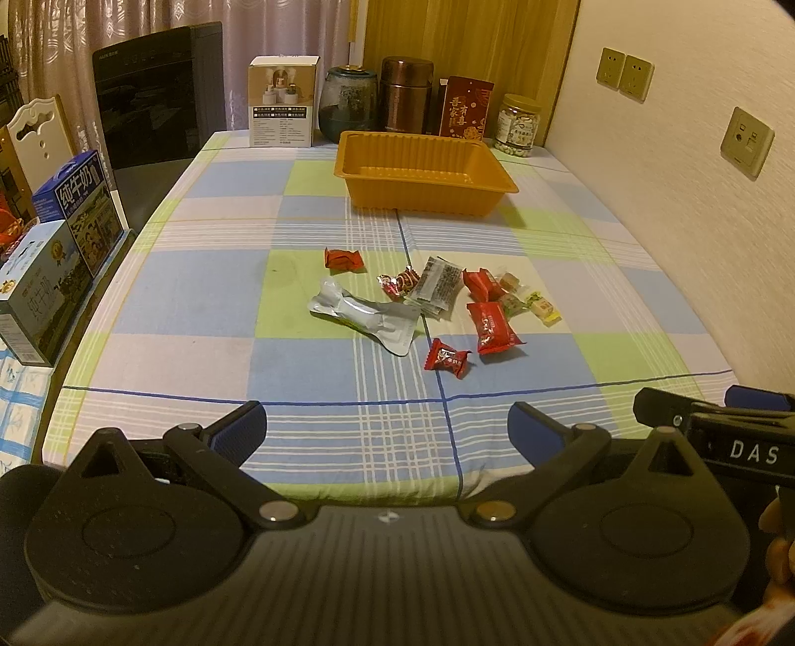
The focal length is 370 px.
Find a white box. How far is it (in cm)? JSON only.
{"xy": [279, 81], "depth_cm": 59.3}
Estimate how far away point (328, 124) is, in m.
0.710
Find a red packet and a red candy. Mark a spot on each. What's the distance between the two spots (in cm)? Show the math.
Red packet: at (338, 259), depth ≈ 43.1 cm
Red candy: at (495, 335), depth ≈ 35.4 cm
Gap in the image plane ≈ 18.5 cm
Depth gap = 43.1 − 35.4 = 7.7 cm
Total distance = √(gap in the image plane² + depth gap²) = √(18.5² + 7.7²) = 20.0 cm
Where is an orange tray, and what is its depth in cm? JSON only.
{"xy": [462, 164], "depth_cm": 66.4}
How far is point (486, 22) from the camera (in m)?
0.635
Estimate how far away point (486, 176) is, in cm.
60.3
